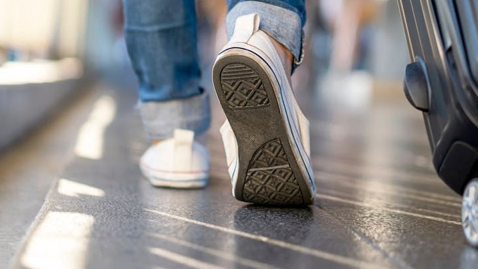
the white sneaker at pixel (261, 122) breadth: 0.3 ft
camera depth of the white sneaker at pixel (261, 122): 4.5 ft
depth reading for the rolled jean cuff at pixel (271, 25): 4.7 ft
